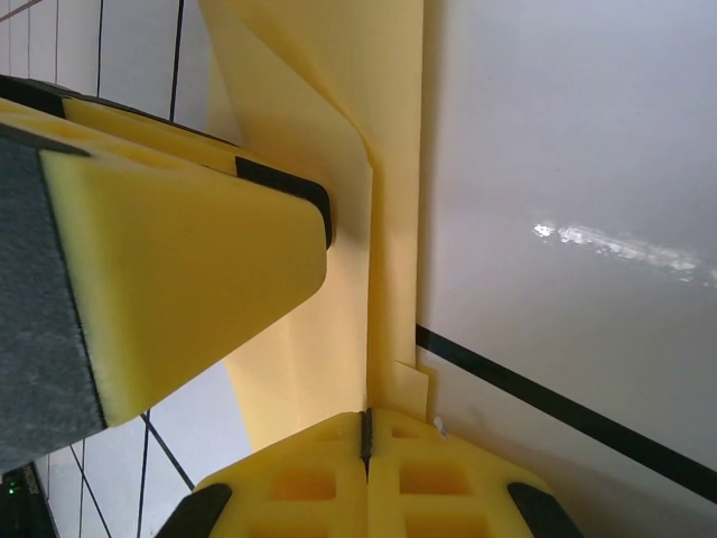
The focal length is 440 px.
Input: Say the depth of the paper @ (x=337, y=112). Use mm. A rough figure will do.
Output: about 96 millimetres
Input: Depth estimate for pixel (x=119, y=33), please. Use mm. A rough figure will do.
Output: about 205 millimetres
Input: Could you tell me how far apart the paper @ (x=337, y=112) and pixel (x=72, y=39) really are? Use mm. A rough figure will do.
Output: about 260 millimetres
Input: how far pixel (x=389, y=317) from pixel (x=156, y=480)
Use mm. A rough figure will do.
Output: about 164 millimetres
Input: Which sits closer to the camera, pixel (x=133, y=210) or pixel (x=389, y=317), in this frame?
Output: pixel (x=133, y=210)
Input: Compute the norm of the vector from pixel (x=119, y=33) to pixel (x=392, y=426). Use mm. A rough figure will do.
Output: about 221 millimetres
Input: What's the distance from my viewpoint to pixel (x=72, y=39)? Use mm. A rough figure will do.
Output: about 265 millimetres
